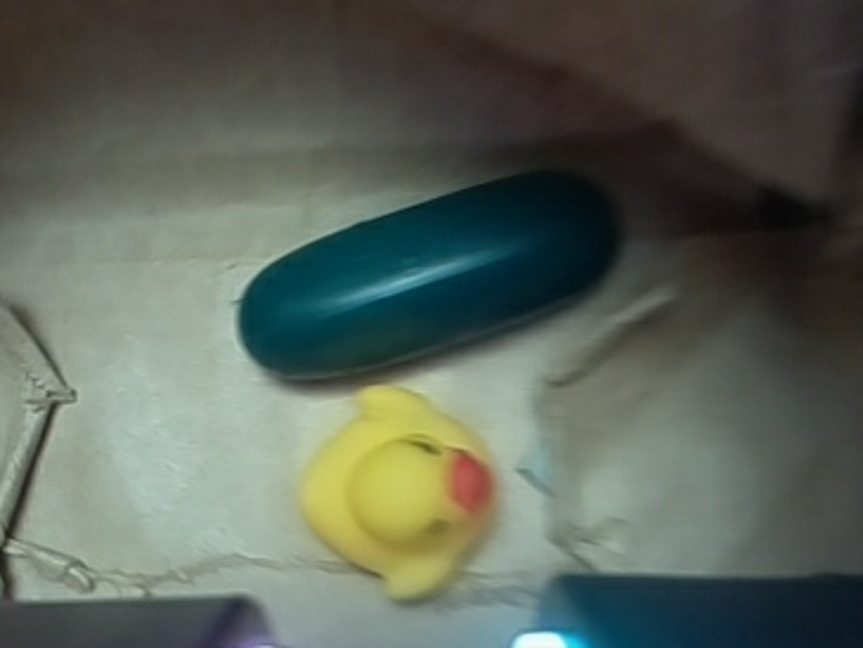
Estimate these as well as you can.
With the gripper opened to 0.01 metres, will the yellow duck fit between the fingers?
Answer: no
